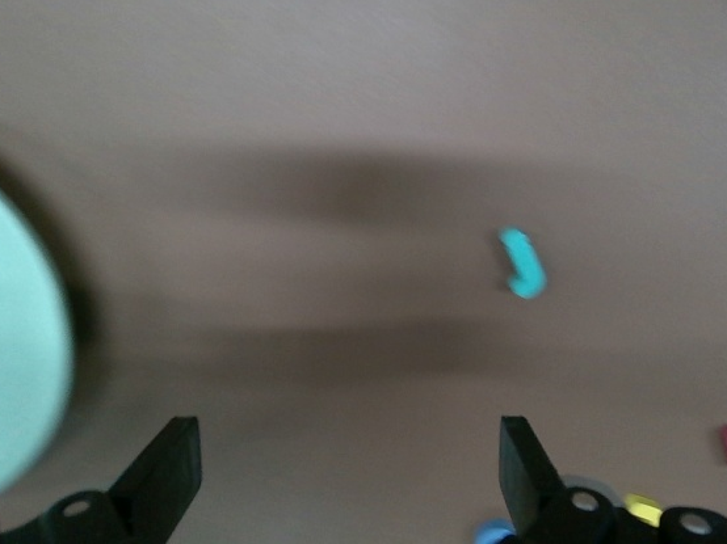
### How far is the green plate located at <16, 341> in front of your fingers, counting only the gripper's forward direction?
About 6cm

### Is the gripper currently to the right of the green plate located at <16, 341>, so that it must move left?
Yes

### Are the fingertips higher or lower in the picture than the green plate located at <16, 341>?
Lower

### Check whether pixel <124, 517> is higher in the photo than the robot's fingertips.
No

